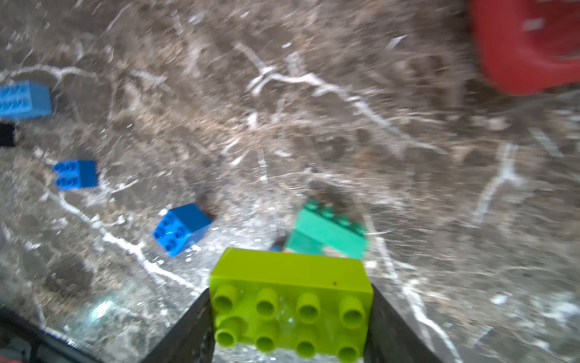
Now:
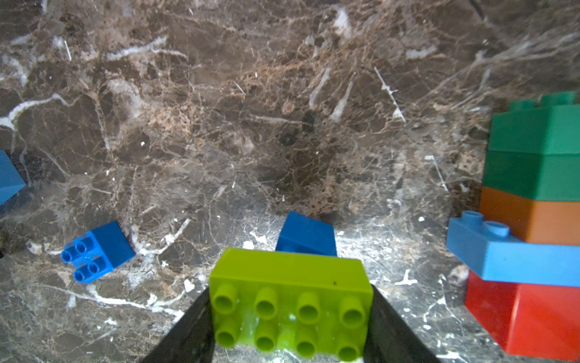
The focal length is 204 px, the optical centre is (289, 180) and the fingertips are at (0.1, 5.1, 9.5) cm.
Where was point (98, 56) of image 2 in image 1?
[126, 67]
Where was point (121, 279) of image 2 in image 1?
[82, 197]
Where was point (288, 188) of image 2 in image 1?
[197, 190]
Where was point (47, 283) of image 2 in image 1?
[35, 177]
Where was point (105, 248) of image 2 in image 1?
[81, 174]
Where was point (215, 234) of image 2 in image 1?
[149, 196]
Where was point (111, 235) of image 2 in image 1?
[88, 167]
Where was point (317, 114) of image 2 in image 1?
[225, 158]
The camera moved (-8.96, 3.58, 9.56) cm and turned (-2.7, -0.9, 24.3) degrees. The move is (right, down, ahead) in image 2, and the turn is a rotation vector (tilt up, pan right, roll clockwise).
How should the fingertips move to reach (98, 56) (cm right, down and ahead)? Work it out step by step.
Match in image 1: (126, 67)
Lens distortion: small
Corrected for the turn = (126, 67) rotated by (2.7, 0.9, -24.3) degrees = (94, 134)
Disparity in y = 134 − 56 = 78 px
Pixels from centre = 134 − 180 = -46 px
Depth = (focal length × move down − pixels from centre × move ahead) / disparity = (204 × 3.58 − (-46) × 9.56) / 78 = (730.32 − (-439.76)) / 78 = 1170.08 / 78 = 15.0 cm
Right of the camera ≈ -14.1 cm
Down from the camera ≈ -8.5 cm
Offset = (right, down, depth) − fingertips = (-14.1, -8.5, 15.0) − (0.1, 5.1, 9.5) = (-14.2, -13.6, 5.5) cm
Would closing now pinch that exact spot? no
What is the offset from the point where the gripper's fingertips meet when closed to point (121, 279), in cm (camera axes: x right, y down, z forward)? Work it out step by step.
Match in image 1: (82, 197)
Lens distortion: small, but non-square pixels can throw off triangulation
Depth by eye ≈ 17.6 cm
Right of the camera ≈ -14.6 cm
Down from the camera ≈ 8.0 cm
Offset = (right, down, depth) − fingertips = (-14.6, 8.0, 17.6) − (0.1, 5.1, 9.5) = (-14.7, 2.9, 8.1) cm
Would closing now pinch that exact spot? no
